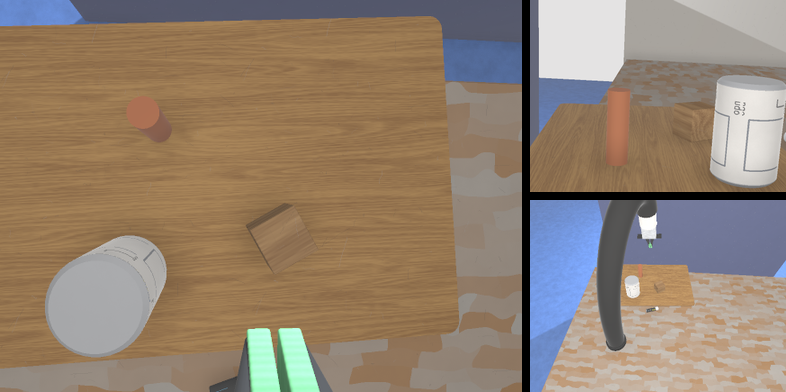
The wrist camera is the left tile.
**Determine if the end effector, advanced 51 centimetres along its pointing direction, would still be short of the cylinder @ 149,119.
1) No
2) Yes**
1

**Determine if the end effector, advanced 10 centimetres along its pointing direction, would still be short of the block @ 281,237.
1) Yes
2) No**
1

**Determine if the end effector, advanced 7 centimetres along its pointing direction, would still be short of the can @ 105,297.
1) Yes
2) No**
1

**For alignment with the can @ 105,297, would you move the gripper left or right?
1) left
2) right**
1

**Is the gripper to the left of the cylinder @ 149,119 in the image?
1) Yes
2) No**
2

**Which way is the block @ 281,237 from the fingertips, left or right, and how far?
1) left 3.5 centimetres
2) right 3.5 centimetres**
2

